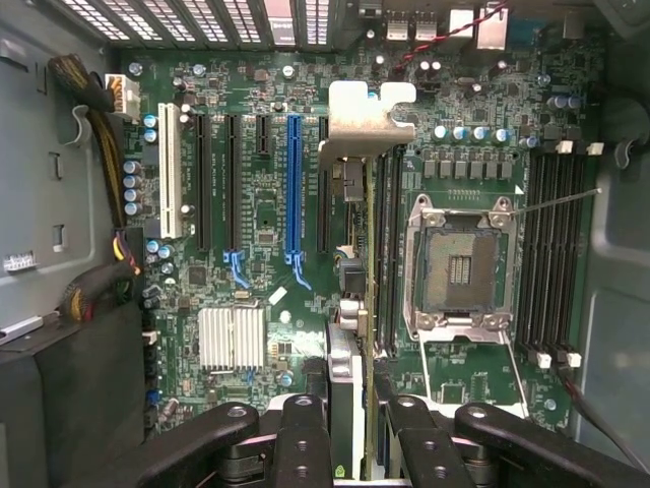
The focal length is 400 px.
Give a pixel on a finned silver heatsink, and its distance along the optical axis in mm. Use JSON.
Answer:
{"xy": [231, 334], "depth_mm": 280}

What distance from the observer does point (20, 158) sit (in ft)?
0.614

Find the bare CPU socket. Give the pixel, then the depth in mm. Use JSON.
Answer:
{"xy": [457, 264], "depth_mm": 278}

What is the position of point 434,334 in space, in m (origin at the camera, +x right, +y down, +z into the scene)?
(0.076, 0.059, 0.274)

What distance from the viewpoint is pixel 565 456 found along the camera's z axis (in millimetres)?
84

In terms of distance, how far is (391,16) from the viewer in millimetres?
244

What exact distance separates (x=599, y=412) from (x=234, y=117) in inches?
12.50

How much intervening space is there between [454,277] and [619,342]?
0.359ft

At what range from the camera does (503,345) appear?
287 mm

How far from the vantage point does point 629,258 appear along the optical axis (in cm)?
24.9

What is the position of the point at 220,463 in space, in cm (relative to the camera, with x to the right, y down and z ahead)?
(-2.4, 5.1, 9.4)

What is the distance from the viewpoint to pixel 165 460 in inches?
3.18

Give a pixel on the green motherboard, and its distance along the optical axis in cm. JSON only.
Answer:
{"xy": [183, 296], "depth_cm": 27.9}

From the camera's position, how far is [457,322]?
0.914 ft

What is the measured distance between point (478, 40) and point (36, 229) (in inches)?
10.46

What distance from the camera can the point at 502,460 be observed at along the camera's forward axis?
0.096m

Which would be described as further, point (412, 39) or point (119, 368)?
point (412, 39)

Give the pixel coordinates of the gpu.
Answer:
(347, 380)

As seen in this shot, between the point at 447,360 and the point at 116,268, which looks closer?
the point at 116,268

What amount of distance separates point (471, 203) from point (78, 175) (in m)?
0.249

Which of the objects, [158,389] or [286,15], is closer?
[286,15]
